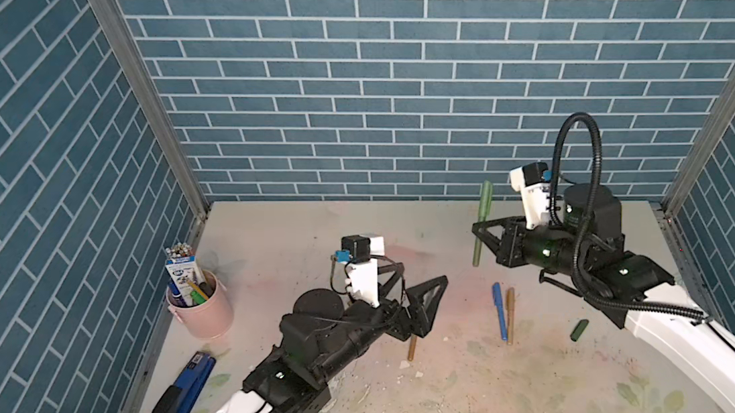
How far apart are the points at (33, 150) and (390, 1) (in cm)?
61.6
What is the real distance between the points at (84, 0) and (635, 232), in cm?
122.2
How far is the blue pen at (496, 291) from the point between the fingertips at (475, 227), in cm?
33.1
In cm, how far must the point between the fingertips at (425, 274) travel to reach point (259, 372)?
26.5
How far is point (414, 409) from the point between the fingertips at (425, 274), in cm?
32.0
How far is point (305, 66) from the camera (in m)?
0.982
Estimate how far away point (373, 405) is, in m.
0.911
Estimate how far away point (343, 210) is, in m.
1.258
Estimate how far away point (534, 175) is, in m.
0.683
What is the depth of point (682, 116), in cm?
107.8
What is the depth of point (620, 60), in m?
0.975
